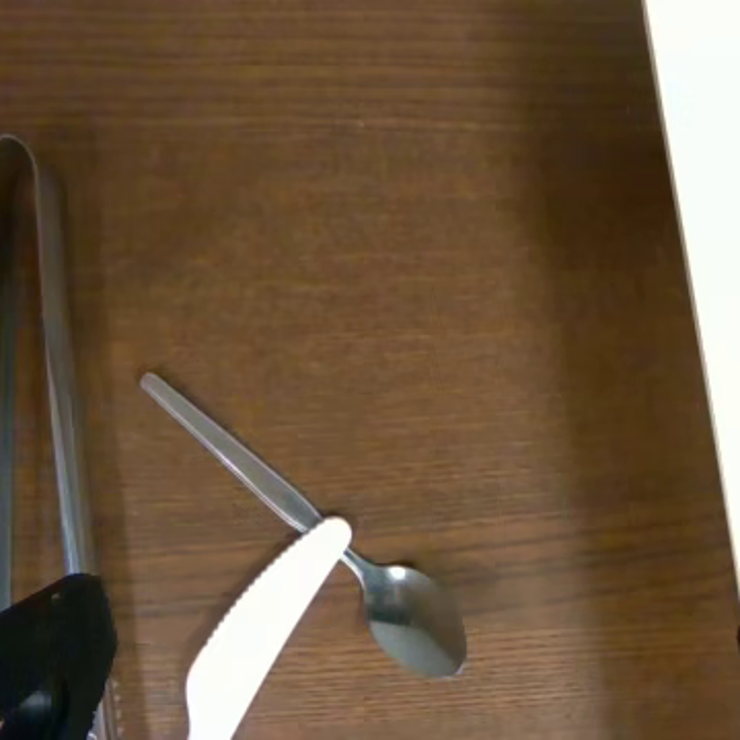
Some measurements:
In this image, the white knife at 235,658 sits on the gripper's left.
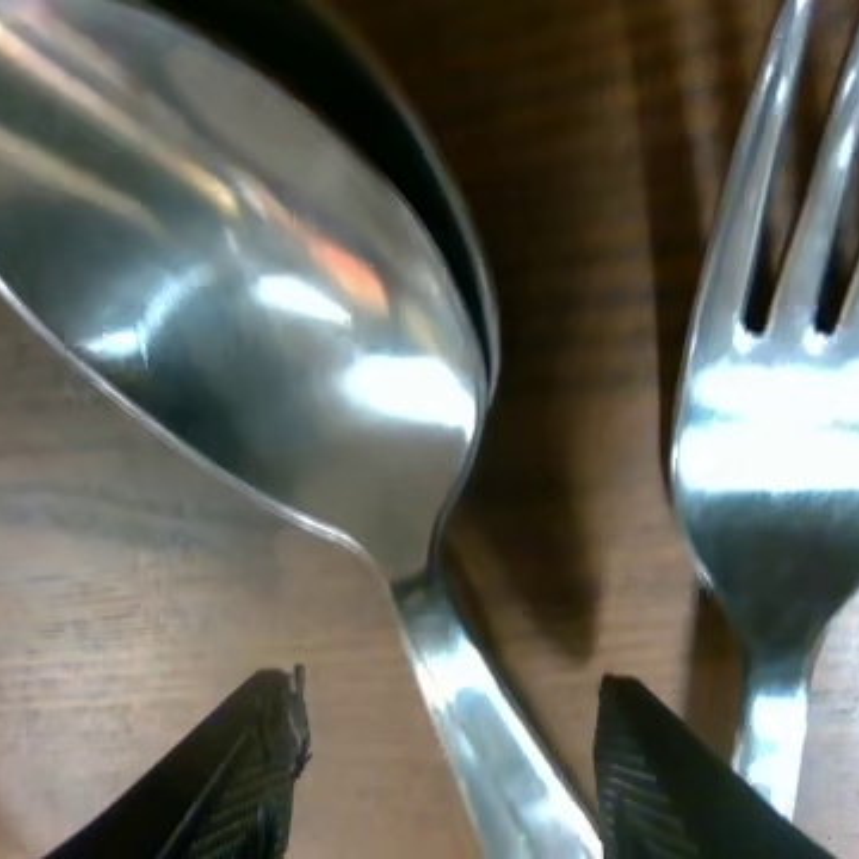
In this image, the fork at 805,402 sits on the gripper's right.
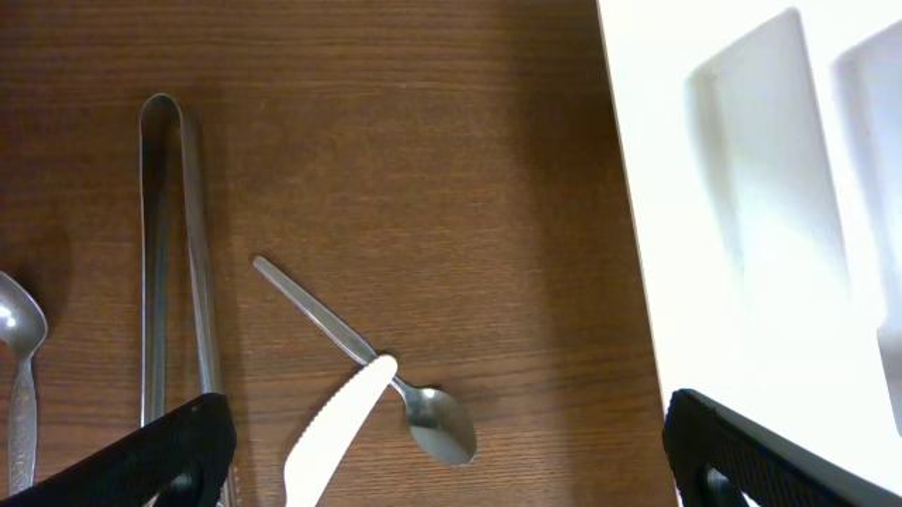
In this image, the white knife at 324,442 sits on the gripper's left.
